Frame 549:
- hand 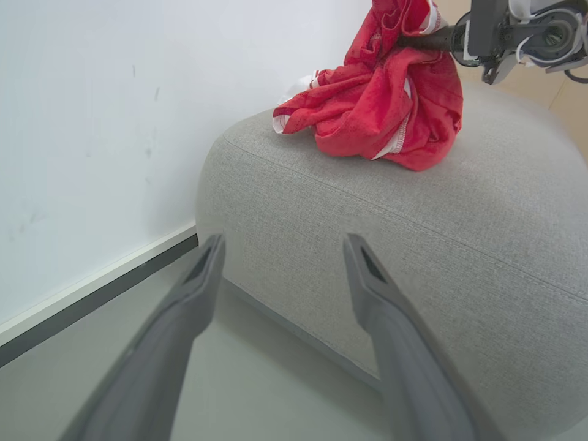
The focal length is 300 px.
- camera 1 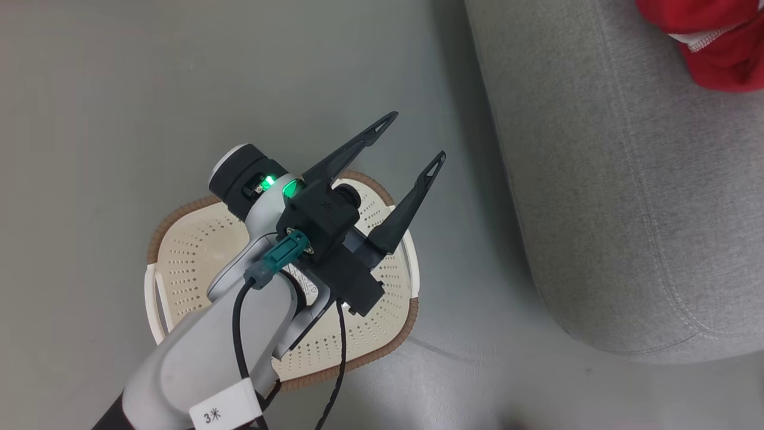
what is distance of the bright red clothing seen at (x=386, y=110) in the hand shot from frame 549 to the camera 0.312m
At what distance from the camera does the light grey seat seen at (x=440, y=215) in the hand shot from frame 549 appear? 0.310m
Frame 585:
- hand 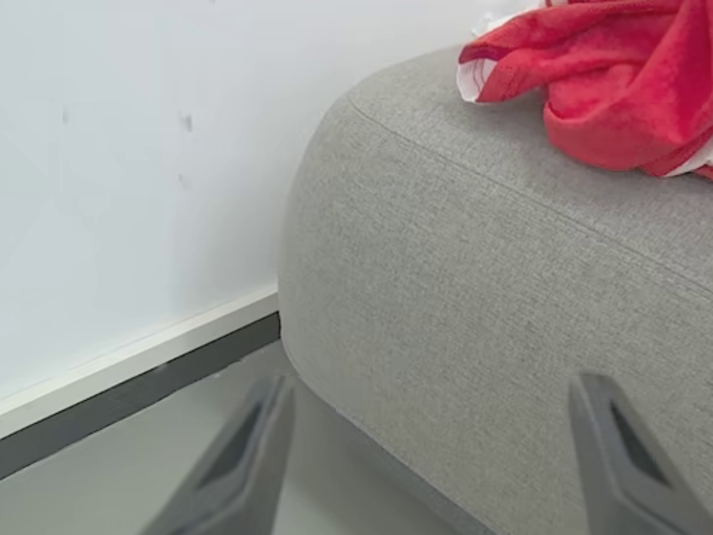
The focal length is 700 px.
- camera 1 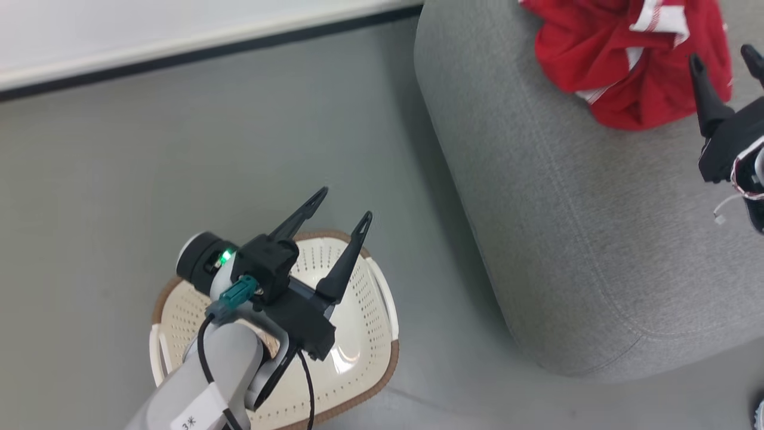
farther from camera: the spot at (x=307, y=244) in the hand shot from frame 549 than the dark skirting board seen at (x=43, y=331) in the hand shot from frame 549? no
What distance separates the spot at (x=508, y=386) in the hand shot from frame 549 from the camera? 0.285m
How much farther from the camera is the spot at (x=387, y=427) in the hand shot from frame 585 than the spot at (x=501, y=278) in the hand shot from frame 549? 0.179m
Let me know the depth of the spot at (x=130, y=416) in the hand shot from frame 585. 0.622m
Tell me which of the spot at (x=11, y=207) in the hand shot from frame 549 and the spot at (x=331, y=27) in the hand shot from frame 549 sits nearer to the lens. the spot at (x=11, y=207) in the hand shot from frame 549
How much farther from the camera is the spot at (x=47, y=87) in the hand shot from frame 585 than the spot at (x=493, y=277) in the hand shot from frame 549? 0.198m
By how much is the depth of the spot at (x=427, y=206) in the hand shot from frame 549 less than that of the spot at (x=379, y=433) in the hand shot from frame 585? 0.153m
